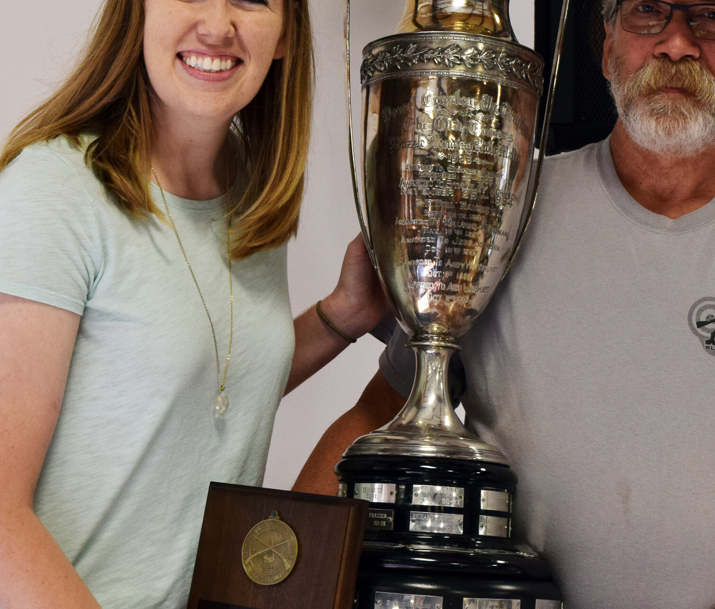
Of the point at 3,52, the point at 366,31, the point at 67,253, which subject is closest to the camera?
the point at 67,253

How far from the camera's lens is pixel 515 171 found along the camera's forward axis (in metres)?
1.26

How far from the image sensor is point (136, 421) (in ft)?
3.74

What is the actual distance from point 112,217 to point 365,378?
1331mm

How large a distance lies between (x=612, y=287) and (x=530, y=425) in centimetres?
20

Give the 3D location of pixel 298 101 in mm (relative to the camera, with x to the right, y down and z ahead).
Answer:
(-71, -244, 1323)

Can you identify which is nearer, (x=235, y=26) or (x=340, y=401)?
(x=235, y=26)

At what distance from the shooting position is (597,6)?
1599mm

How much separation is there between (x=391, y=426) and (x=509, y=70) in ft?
1.37

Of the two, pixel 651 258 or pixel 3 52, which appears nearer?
pixel 651 258

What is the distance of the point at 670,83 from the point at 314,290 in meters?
1.08

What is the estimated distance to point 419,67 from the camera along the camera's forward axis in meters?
1.20

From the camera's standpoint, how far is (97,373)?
3.69 feet

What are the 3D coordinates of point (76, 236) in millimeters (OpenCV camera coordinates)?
(-275, -67, 1094)

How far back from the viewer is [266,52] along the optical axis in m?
1.21

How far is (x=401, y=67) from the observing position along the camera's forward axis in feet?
3.98

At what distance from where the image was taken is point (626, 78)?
139cm

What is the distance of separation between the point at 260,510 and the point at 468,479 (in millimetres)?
233

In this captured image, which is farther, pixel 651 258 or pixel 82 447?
pixel 651 258

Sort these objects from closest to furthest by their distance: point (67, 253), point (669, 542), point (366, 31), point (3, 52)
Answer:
point (67, 253) < point (669, 542) < point (3, 52) < point (366, 31)

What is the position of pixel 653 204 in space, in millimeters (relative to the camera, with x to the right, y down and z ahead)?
(382, -129, 1406)

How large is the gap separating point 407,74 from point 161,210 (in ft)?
1.01

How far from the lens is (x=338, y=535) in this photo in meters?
1.04
